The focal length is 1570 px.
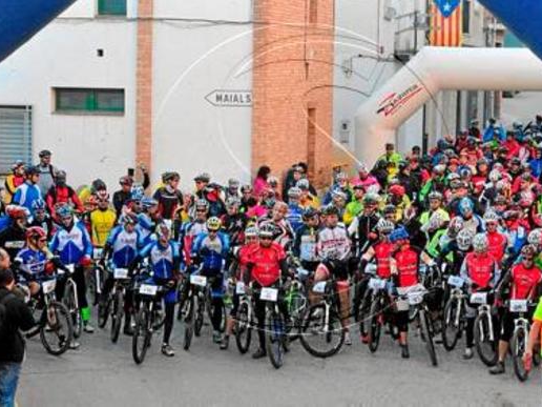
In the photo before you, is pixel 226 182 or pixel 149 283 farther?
pixel 226 182

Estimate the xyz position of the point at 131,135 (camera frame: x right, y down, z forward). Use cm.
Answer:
(-233, -114, 2627)

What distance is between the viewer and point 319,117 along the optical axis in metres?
28.3

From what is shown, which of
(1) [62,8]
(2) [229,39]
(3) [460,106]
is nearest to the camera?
(1) [62,8]

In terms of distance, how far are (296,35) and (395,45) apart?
5509 mm

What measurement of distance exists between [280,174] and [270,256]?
11.1 metres

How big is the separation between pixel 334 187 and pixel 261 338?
19.1ft

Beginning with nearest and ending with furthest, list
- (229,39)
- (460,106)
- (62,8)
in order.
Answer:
(62,8) < (229,39) < (460,106)

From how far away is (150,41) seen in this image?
85.5ft

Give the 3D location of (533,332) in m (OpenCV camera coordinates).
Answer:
(2.09, 1.03, 12.44)

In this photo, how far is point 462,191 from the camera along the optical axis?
19927mm

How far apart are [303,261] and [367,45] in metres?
13.0

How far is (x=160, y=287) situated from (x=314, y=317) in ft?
5.55

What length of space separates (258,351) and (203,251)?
1.25m

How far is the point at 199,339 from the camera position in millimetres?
16798

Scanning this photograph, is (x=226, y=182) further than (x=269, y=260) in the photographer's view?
Yes

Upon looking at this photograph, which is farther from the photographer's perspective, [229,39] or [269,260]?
[229,39]

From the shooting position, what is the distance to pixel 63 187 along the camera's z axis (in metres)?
19.9

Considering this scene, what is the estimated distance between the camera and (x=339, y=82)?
29.0 m

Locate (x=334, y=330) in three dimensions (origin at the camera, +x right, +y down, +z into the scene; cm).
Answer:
(66, 132, 1629)

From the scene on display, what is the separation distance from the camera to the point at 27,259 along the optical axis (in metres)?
15.7

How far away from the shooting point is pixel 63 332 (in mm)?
15736

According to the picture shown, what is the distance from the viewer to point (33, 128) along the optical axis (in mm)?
26579
